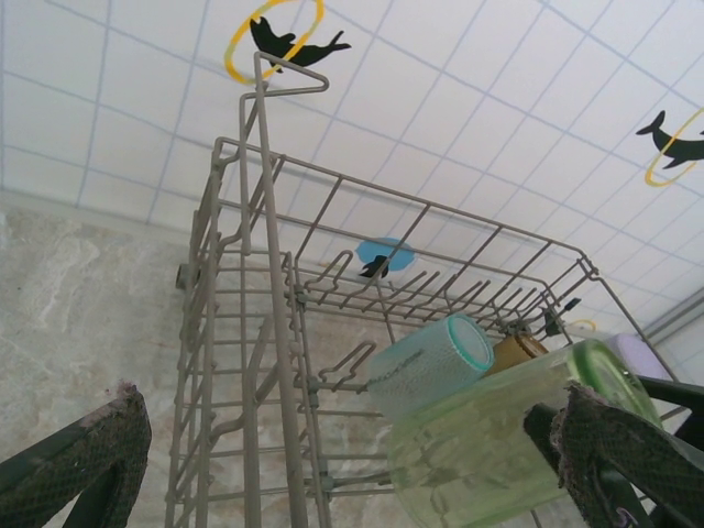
Q1. You're looking through the wrist camera. How would you move to aim straight at the green cup at (495, 440)?
A1. I'd say 7.8 centimetres to the right and 12.0 centimetres down.

Q2. How far past the fingertips, in the pointing direction, is the green cup at (495, 440)?
A2. 9.5 centimetres in the pointing direction.

Q3. If you want to line up with the teal cup at (429, 363), is it a left or a right move?
A3. Easy: right.

Q4. How far must the end effector move forward until its tips are level with the teal cup at (429, 363)?
A4. Something like 21.1 centimetres.

